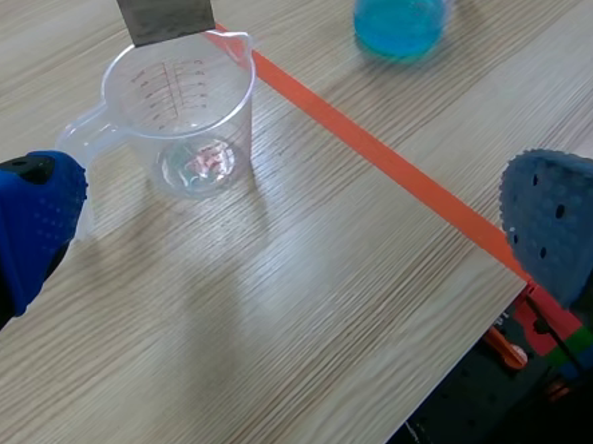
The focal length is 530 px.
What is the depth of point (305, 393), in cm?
28.4
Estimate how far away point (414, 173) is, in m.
0.370
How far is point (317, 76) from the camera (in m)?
0.436
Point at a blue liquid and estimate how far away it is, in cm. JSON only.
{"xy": [398, 18], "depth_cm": 40.8}
